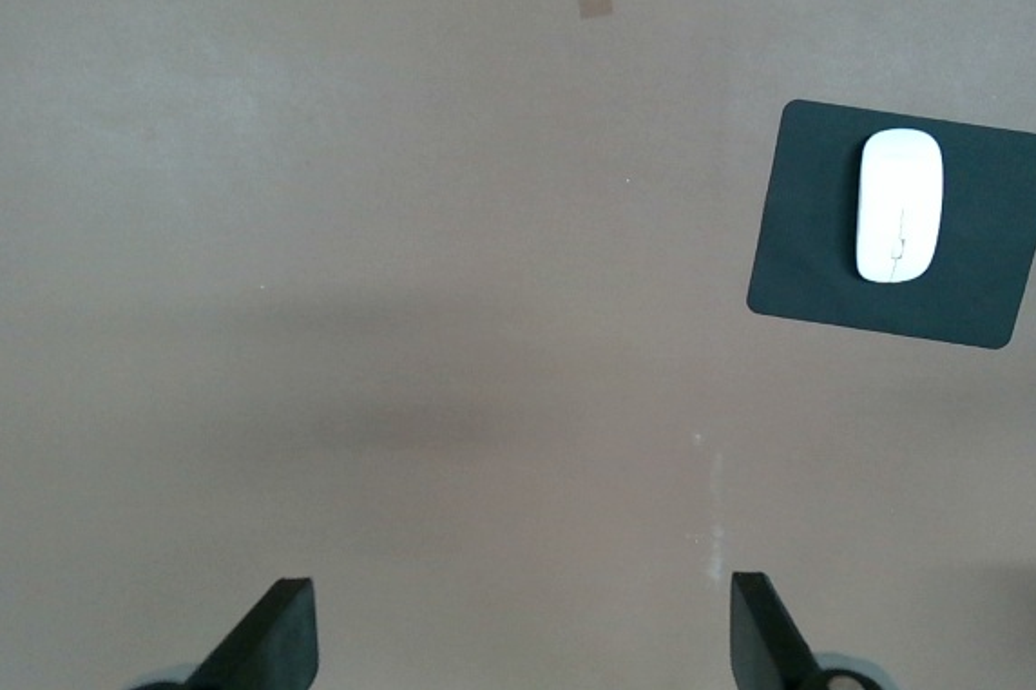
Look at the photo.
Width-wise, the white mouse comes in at 2.3 inches.
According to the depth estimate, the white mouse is 19.7 inches from the camera.
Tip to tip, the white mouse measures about 4.3 inches.
